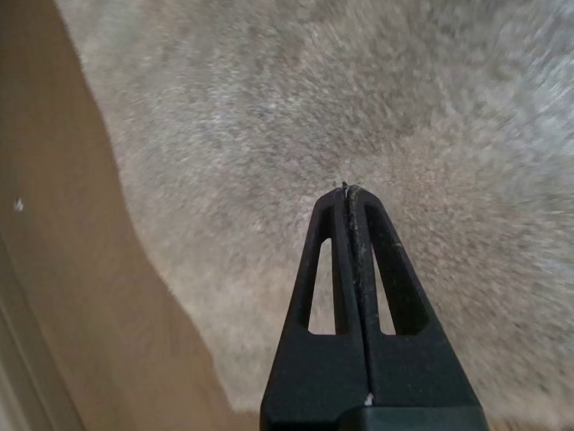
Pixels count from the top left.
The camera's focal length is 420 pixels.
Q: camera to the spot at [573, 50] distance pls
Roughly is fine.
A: 5 in
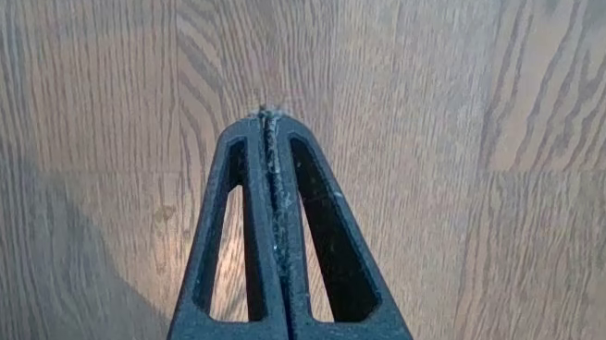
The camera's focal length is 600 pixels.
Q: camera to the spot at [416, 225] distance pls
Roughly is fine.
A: 21 in
